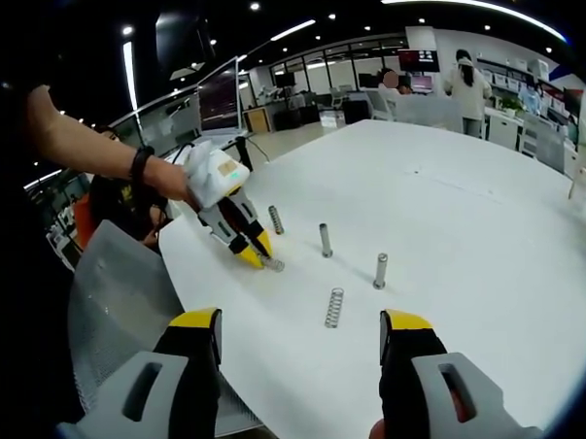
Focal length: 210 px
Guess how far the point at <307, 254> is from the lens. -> 33.0 cm
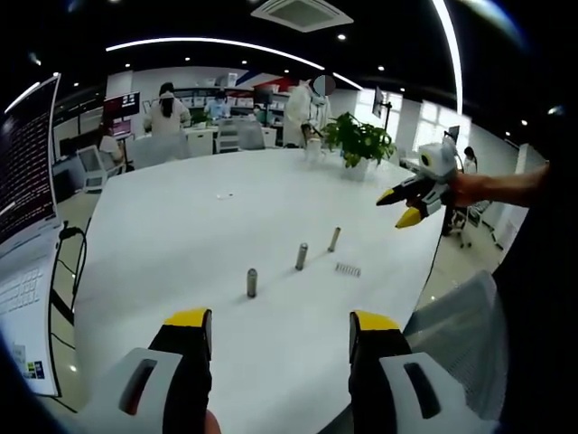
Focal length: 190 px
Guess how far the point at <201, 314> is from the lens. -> 8.7 cm
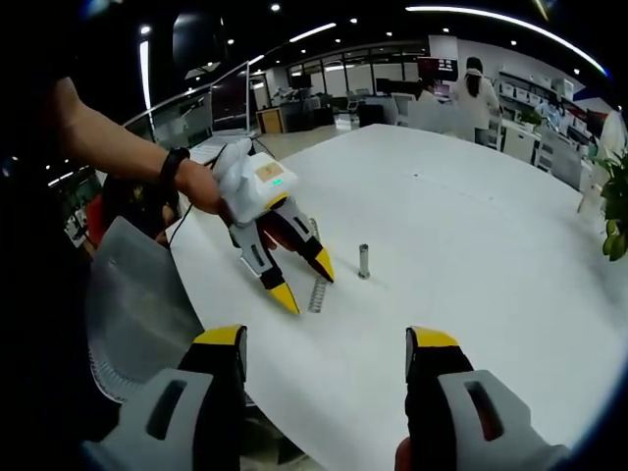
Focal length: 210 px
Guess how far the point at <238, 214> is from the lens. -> 19.5 cm
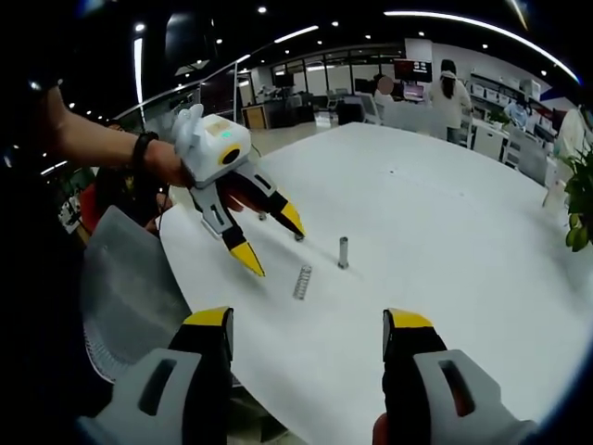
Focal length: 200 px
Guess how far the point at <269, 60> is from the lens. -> 437.1 cm
